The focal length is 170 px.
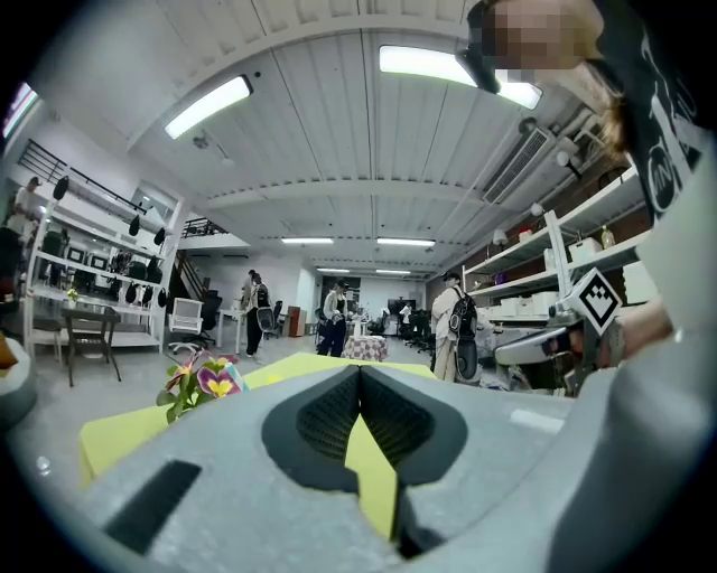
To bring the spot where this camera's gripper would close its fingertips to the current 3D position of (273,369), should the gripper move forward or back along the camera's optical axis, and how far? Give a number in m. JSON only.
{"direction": "forward", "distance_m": 0.378}

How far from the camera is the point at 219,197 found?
8.606 ft

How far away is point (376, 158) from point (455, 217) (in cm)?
205.5

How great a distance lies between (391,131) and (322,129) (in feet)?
2.61

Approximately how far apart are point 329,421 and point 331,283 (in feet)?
17.71

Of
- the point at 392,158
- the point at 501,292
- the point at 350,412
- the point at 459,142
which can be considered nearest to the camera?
the point at 350,412

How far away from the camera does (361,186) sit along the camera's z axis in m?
2.34

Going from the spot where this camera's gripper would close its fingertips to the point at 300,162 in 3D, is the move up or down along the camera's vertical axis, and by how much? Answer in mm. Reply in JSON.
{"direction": "up", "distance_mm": 1754}

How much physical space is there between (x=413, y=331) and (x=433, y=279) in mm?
1810

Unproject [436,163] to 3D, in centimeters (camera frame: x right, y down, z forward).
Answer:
(103.1, -158.7, 187.4)

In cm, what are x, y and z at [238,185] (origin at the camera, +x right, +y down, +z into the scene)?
(-215.9, -174.2, 239.6)

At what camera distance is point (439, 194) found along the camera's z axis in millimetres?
2223

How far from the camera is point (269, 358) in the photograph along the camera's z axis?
113.11 inches

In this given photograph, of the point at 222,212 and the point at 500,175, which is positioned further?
the point at 222,212

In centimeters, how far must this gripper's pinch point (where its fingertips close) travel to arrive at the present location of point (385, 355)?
232.4

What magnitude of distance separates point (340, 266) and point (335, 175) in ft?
10.73

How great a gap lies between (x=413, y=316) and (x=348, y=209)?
359.1cm

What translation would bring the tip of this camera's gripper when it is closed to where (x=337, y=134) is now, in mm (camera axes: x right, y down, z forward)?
(-258, -1792, 1497)

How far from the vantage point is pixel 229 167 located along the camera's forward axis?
195.8 centimetres

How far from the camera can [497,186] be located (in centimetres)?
173.5

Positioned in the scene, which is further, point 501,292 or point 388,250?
point 388,250

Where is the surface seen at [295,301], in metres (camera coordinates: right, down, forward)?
(-1.986, 0.597, 5.058)

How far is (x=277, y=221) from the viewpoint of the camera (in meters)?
3.67

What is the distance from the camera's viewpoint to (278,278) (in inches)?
200.56

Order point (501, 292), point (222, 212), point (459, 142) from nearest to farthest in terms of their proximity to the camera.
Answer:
point (459, 142) < point (501, 292) < point (222, 212)

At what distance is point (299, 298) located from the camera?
17.089 ft
